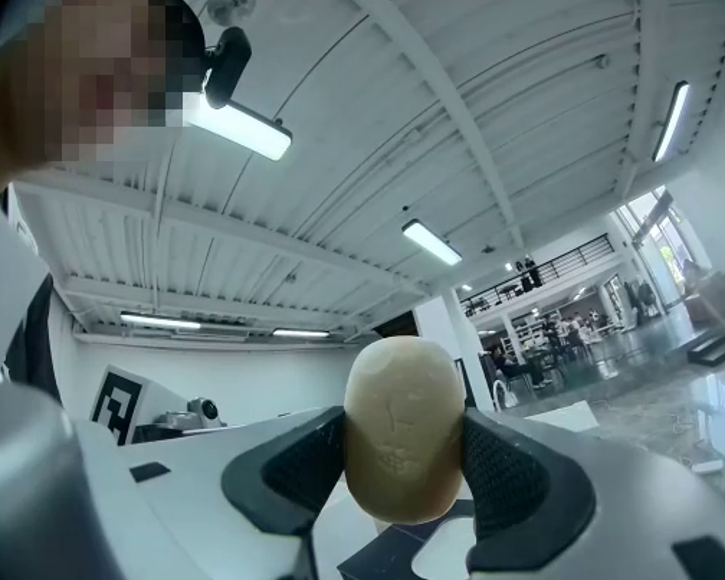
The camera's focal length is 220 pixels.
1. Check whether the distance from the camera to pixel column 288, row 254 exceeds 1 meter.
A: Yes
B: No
A: Yes
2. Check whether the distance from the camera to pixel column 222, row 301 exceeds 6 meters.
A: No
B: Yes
A: No
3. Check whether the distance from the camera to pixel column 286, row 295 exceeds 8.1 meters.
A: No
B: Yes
A: No
